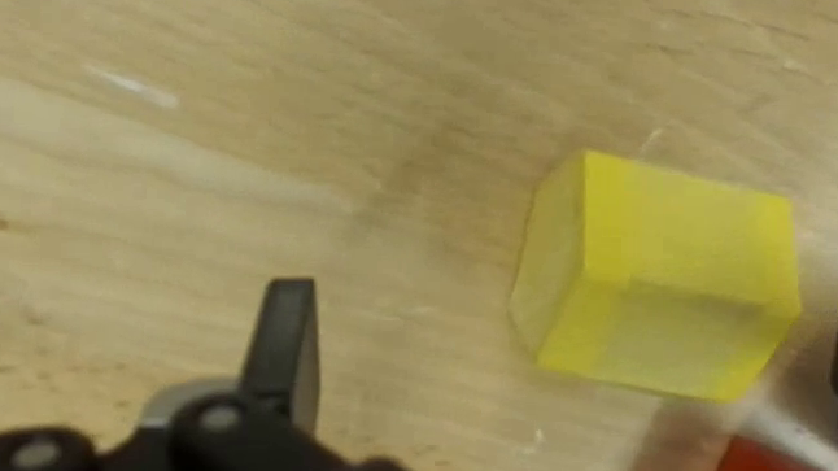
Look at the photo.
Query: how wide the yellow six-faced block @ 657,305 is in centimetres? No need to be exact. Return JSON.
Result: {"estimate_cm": 5}
